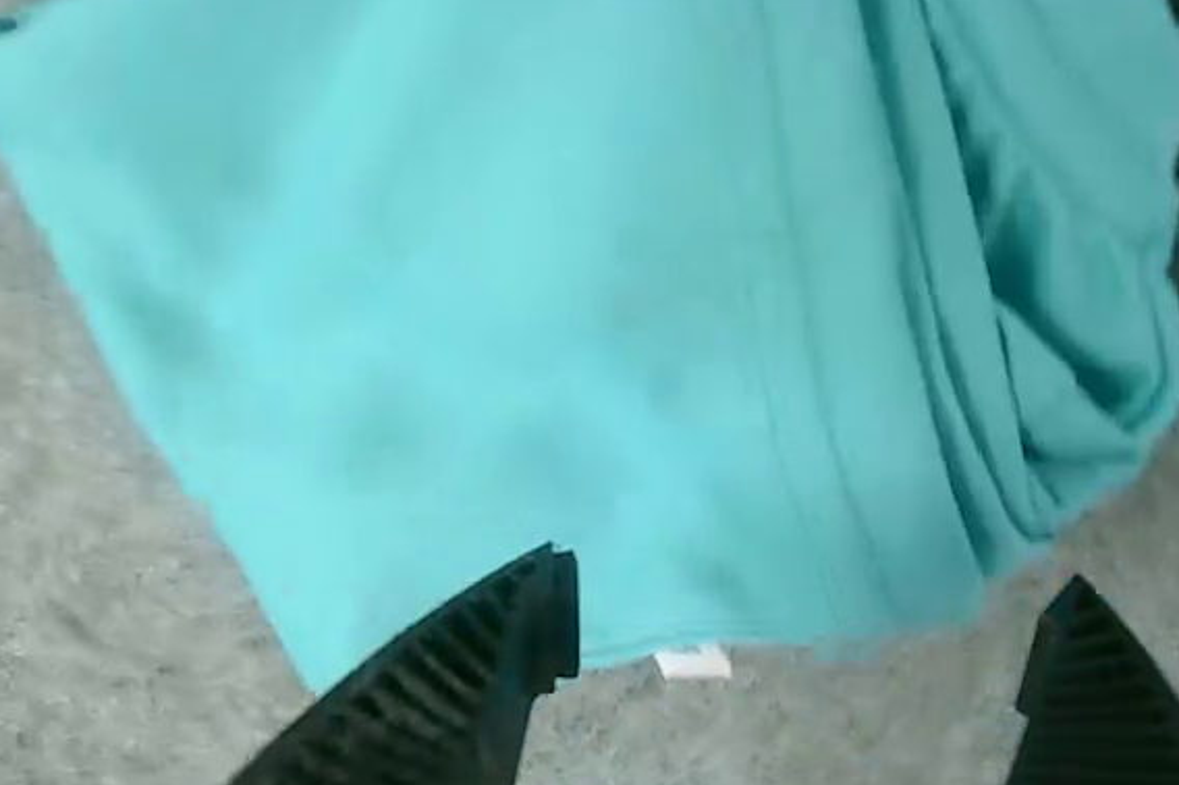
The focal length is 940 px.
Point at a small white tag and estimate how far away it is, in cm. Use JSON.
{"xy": [696, 665], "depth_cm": 21.7}
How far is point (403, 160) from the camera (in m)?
0.167
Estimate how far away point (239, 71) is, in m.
0.164
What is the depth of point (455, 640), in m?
0.109
